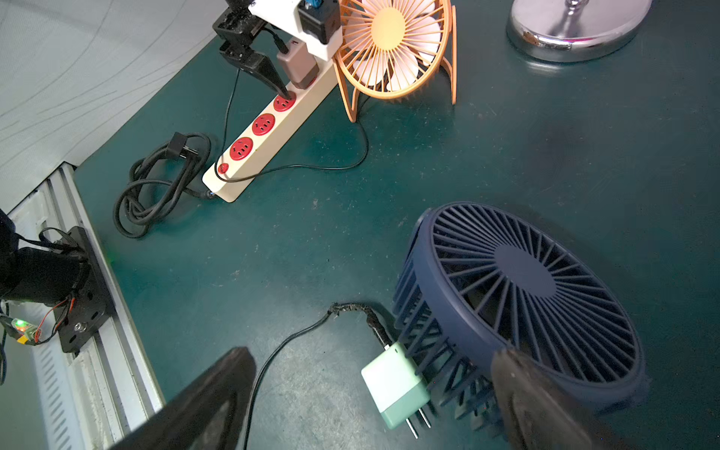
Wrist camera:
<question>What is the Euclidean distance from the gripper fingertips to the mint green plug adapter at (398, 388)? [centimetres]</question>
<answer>around 13.3 centimetres</answer>
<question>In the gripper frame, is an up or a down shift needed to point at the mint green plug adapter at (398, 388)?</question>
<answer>down</answer>
